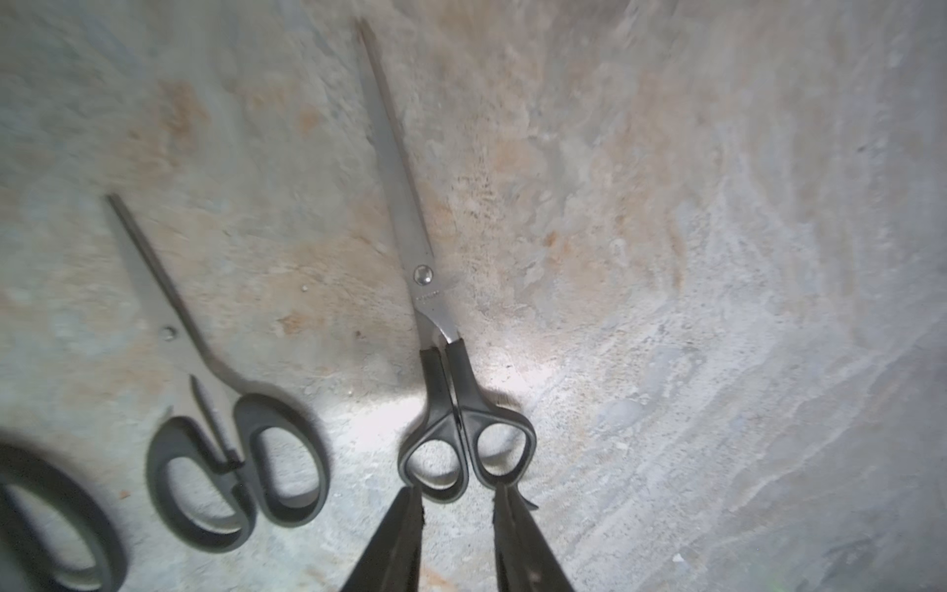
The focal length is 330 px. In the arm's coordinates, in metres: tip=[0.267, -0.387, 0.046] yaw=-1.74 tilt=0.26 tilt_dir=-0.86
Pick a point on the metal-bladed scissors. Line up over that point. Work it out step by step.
Metal-bladed scissors: pixel (458, 416)
Where the gripper would land: (453, 431)
Error right in the picture ≈ 0.002 m
Error up in the picture ≈ 0.004 m
Picture right, in the arm's axes = (cos(yaw), sin(yaw)) = (cos(-1.74), sin(-1.74)) = (-0.168, -0.986)
Picture up, in the arm's axes = (-sin(yaw), cos(yaw)) = (0.986, -0.168)
Move = error right × picture right + error up × picture up = 0.002 × (-0.168, -0.986) + 0.004 × (0.986, -0.168) = (0.004, -0.003) m
New position = tip + move = (0.267, -0.387) + (0.004, -0.003) = (0.271, -0.390) m
Distance to move = √(0.004² + (-0.003)²) = 0.005 m
Already lined up (within 0.02 m)? 0.005 < 0.02, so yes
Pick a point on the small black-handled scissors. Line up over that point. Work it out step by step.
Small black-handled scissors: pixel (222, 445)
Where the gripper would land: (453, 431)
Error right in the picture ≈ -0.078 m
Error up in the picture ≈ 0.001 m
Picture right, in the arm's axes = (cos(yaw), sin(yaw)) = (cos(-1.74), sin(-1.74)) = (-0.168, -0.986)
Picture up, in the arm's axes = (-sin(yaw), cos(yaw)) = (0.986, -0.168)
Move = error right × picture right + error up × picture up = -0.078 × (-0.168, -0.986) + 0.001 × (0.986, -0.168) = (0.014, 0.077) m
New position = tip + move = (0.267, -0.387) + (0.014, 0.077) = (0.281, -0.310) m
Distance to move = √(0.014² + 0.077²) = 0.078 m
Already lined up (within 0.02 m)? 0.078 ≥ 0.02, so no
